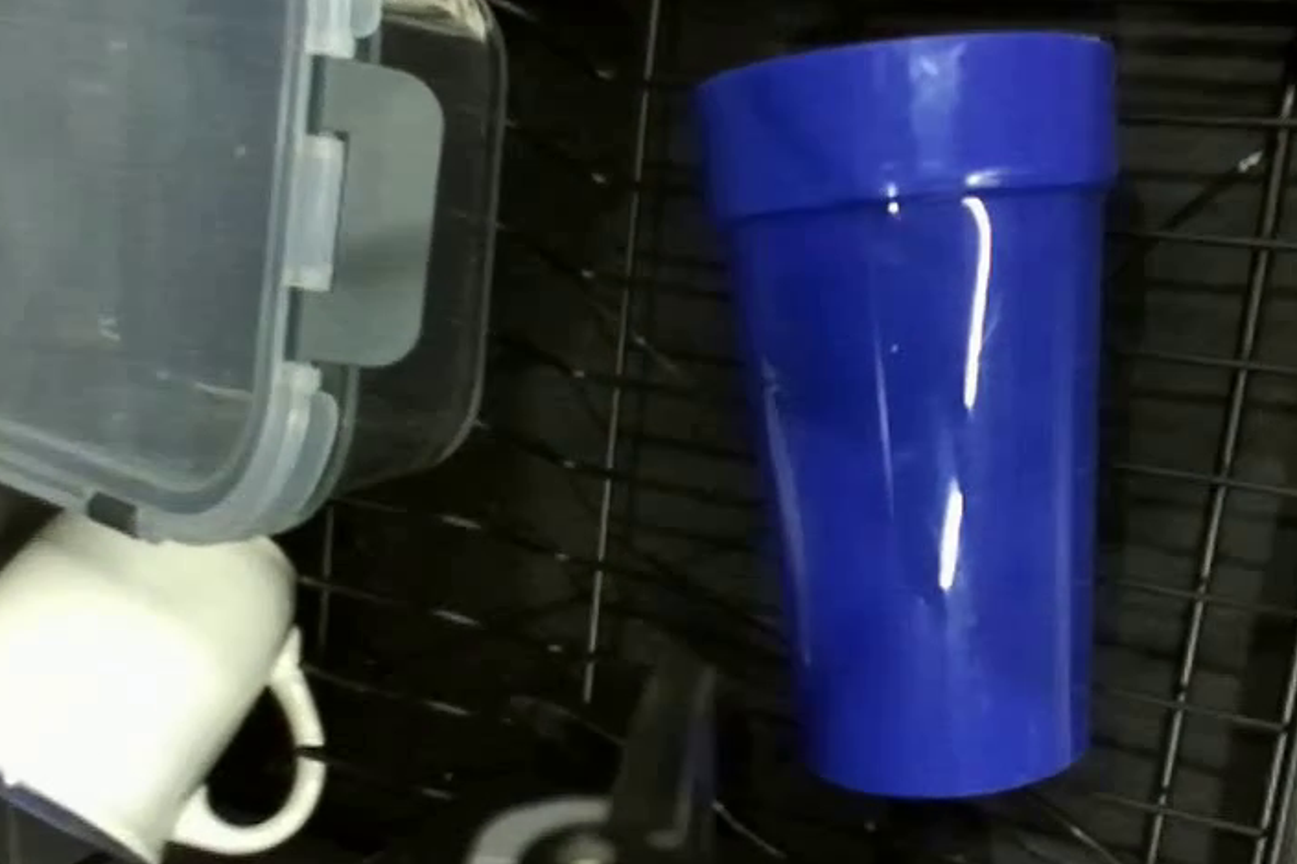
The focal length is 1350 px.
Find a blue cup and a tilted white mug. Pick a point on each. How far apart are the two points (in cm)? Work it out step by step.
Blue cup: pixel (925, 424), depth ≈ 27.4 cm
Tilted white mug: pixel (118, 664), depth ≈ 38.3 cm
Difference in the image plane ≈ 22.8 cm
Depth difference = 38.3 - 27.4 = 10.9 cm
Total distance = √(difference in the image plane² + depth difference²) = √(22.8² + 10.9²) = 25.3 cm
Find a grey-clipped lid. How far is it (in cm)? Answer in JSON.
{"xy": [96, 205], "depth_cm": 31.3}
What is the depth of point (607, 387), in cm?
40.4
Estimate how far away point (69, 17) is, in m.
0.316
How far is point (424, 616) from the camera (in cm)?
44.4
